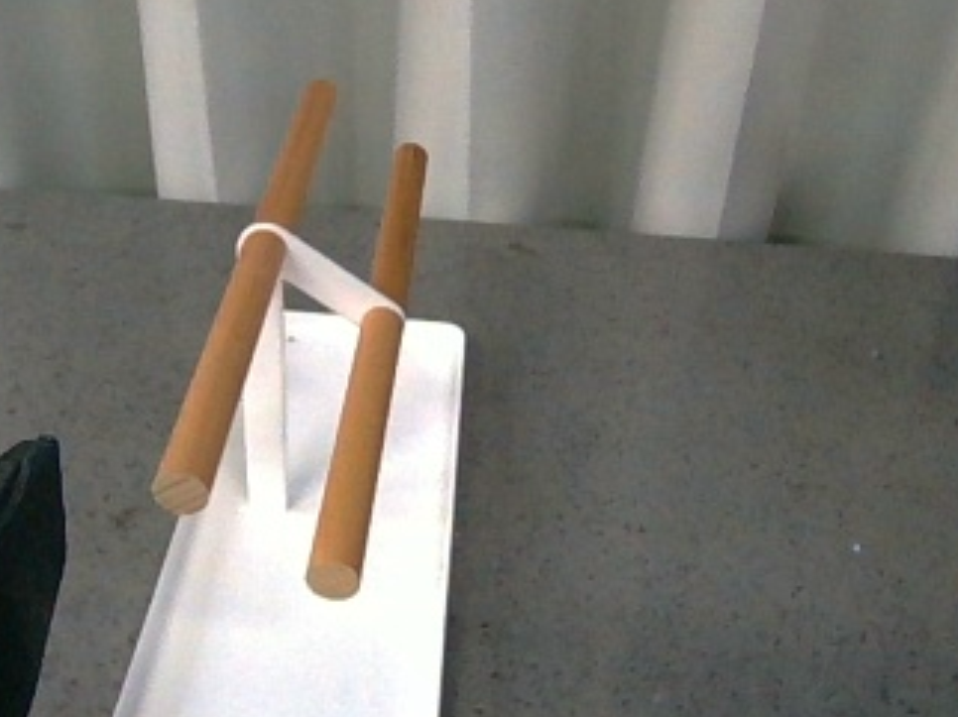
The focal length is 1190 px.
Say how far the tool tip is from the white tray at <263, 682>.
About 34.6 cm straight-line.
